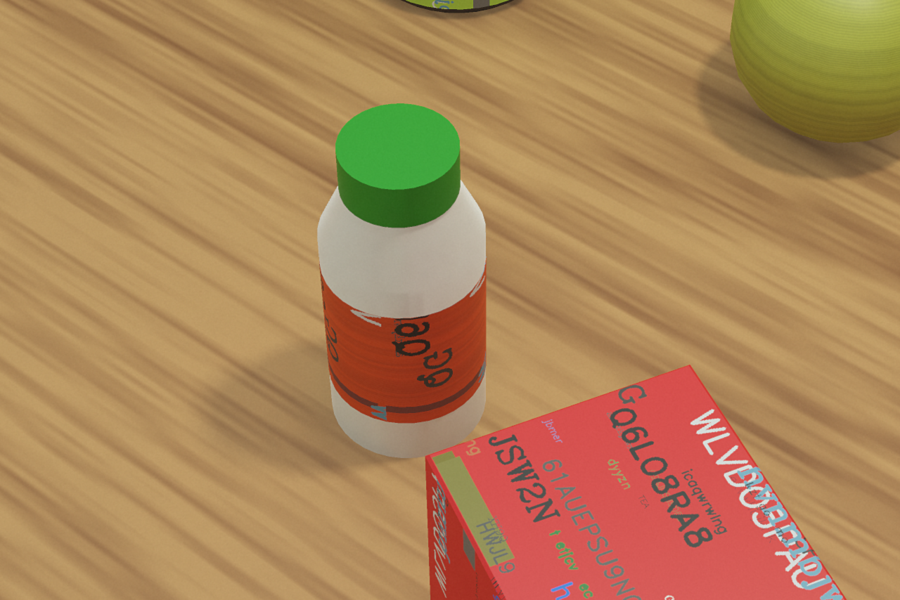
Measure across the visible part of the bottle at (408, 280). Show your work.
Real size ≈ 4.1 cm
Endpoints: (320, 280), (485, 280)
Size in the image = 485 − 320 = 165 px
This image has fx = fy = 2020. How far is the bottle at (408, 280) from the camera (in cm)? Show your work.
Depth = focal length × real size ÷ size in the image = 2020 × 4.1 ÷ 165 = 50.2 cm
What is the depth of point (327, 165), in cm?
61.8
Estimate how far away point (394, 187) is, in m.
0.476
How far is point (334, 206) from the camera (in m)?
0.497
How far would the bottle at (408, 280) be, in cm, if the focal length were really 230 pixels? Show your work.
Depth = focal length × real size ÷ size in the image = 230 × 4.1 ÷ 165 = 5.7 cm
